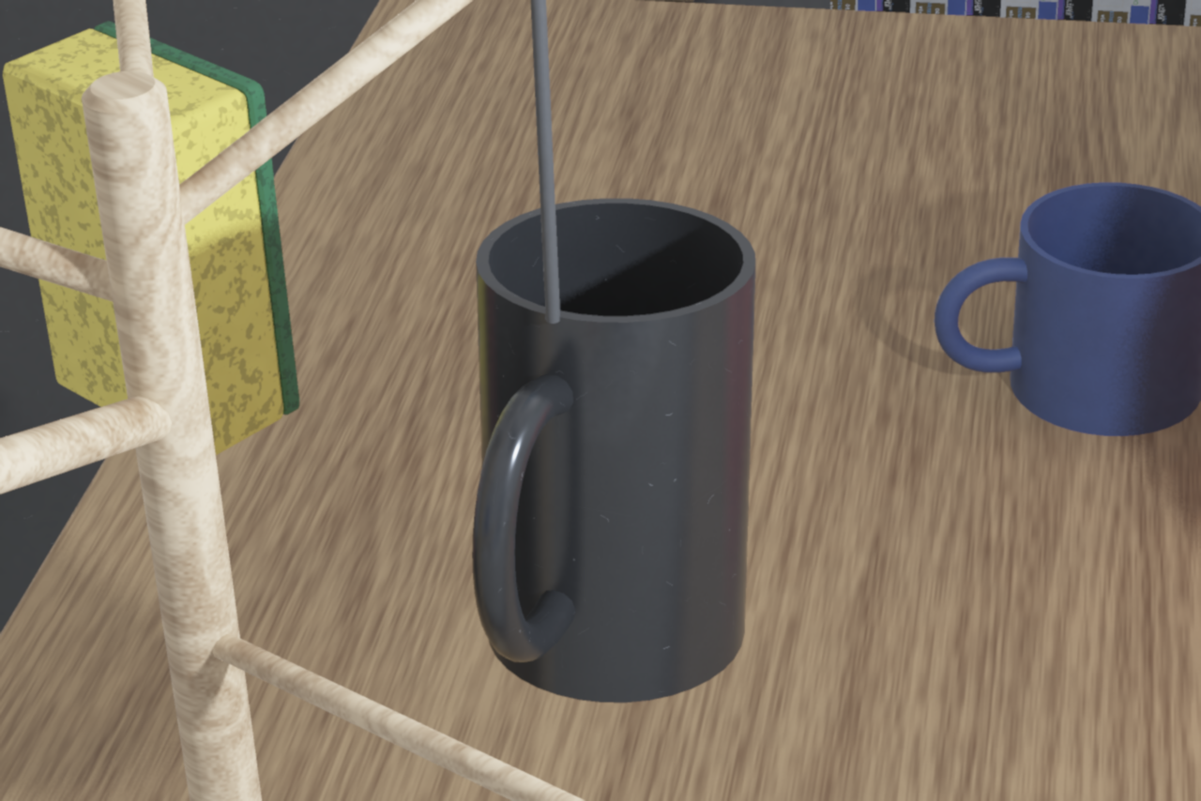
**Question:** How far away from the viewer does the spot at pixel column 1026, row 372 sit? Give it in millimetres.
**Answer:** Roughly 1079 millimetres

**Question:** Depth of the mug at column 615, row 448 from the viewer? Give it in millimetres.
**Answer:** Roughly 612 millimetres

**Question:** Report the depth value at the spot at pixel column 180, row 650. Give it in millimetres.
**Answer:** Roughly 586 millimetres

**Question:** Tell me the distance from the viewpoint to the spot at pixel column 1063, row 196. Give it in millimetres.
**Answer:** Roughly 1089 millimetres

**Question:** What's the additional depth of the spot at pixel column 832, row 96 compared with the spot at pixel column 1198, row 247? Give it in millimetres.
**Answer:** Roughly 262 millimetres

